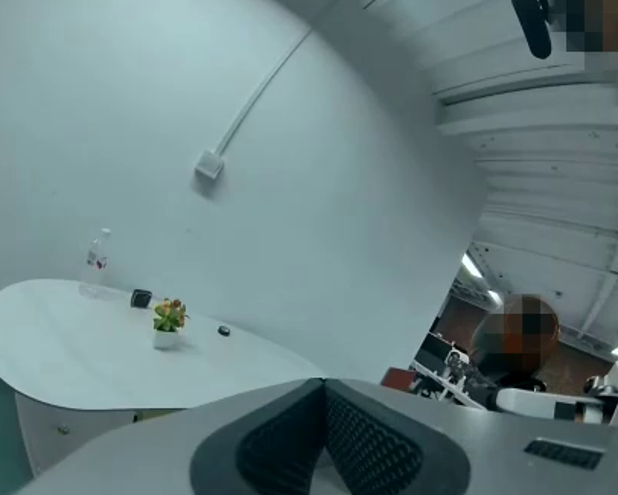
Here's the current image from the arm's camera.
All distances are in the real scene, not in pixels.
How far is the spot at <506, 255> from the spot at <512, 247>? 48.0 cm
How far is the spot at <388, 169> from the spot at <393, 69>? 62.3 cm
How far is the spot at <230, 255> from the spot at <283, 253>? 24.0 cm
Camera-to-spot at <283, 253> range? 106.7 cm
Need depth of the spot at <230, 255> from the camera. 96.7 cm
